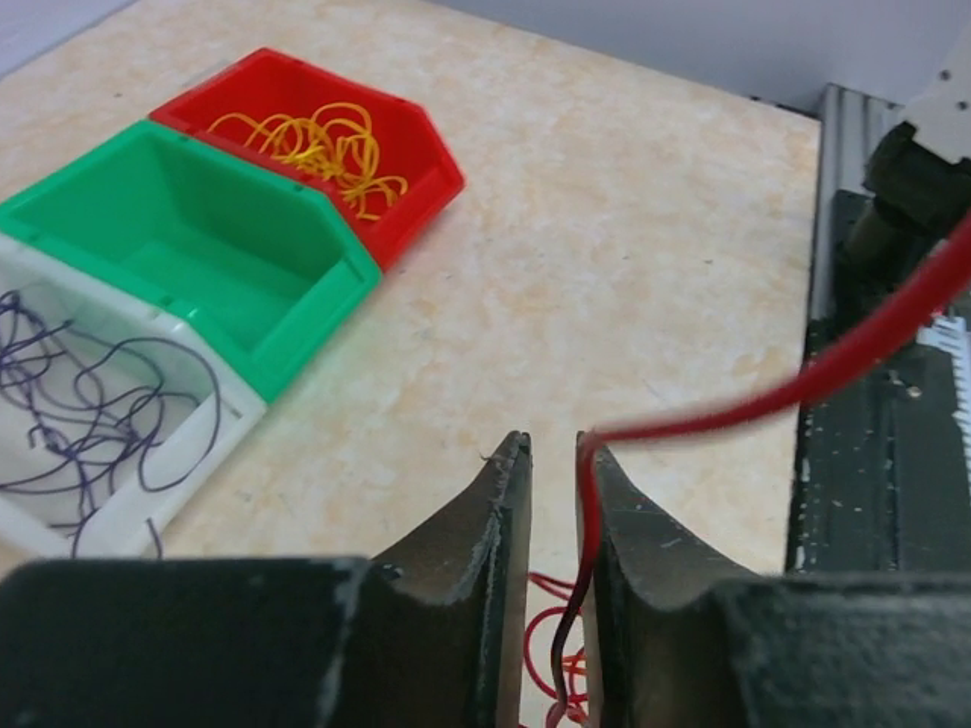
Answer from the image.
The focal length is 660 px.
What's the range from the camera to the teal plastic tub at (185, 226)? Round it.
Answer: ~47cm
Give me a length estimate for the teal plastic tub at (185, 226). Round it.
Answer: ~19cm
